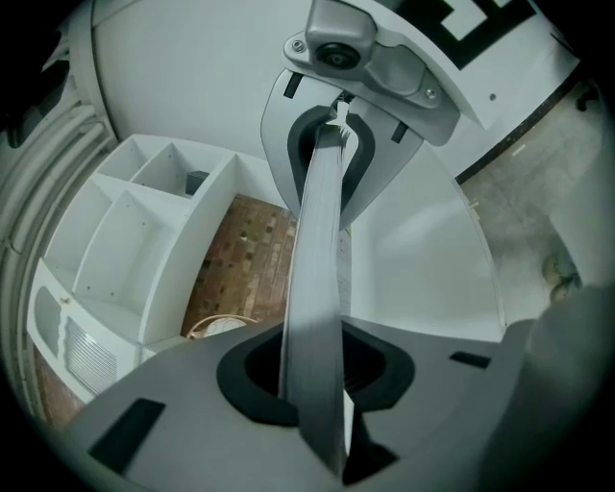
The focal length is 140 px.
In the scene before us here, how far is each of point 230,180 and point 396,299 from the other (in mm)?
689

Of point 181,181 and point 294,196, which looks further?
point 181,181

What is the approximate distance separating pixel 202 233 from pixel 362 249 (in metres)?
0.54

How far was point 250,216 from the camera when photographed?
73.5 centimetres

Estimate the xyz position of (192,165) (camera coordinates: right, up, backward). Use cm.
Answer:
(-54.0, 36.0, -51.4)

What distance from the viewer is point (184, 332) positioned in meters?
0.42

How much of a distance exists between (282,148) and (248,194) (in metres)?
0.71

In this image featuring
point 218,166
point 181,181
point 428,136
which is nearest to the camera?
point 428,136

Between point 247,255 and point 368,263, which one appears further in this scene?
point 247,255

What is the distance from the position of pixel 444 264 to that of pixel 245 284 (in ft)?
2.17

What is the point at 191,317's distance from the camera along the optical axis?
17.85 inches

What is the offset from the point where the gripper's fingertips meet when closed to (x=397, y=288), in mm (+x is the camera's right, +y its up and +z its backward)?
(160, -33, -142)

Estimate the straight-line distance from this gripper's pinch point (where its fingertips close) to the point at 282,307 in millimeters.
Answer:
581

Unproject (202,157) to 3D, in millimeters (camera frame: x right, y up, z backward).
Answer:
(-460, 372, -483)

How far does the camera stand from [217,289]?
0.54m

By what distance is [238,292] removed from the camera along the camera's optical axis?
574 mm

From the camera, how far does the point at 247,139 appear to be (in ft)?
2.36

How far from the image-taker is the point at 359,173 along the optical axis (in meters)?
0.09

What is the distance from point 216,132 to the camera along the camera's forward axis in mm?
664

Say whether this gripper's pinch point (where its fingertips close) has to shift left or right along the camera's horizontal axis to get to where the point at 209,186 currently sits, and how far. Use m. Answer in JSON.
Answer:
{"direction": "left", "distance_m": 0.327}

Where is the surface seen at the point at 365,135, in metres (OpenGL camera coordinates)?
(0.032, 0.064, -0.071)

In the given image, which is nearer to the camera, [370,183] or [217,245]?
[370,183]

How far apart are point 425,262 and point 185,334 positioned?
0.78m

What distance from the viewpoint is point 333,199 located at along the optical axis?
0.272 ft

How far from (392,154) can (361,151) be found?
0.02 metres

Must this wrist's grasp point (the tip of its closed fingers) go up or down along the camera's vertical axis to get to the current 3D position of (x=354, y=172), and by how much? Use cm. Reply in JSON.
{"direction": "up", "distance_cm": 10.1}

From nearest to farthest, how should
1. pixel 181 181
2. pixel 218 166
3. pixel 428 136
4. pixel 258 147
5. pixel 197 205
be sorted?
1. pixel 428 136
2. pixel 197 205
3. pixel 218 166
4. pixel 181 181
5. pixel 258 147
